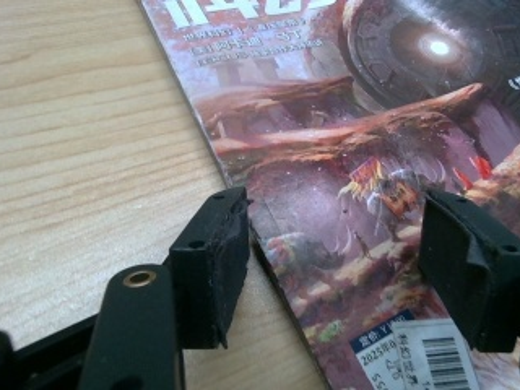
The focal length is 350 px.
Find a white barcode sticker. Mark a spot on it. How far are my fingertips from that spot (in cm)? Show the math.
Where the fingertips would meet: pixel (331, 219), depth: about 11.4 cm
White barcode sticker: pixel (431, 343), depth: about 8.5 cm
Ahead = object depth - fingertip depth = 8.5 - 11.4 = -2.9 cm
Right of the fingertips: about 2.2 cm
Down from the fingertips: about 2.8 cm
Distance = sqrt(ahead^2 + right^2 + down^2) = sqrt((-2.9)^2 + 2.2^2 + 2.8^2) = 4.6 cm
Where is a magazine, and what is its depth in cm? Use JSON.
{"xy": [372, 101], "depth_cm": 14.3}
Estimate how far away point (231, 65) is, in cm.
14.3
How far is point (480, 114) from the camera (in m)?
0.15
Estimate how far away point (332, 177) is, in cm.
11.1
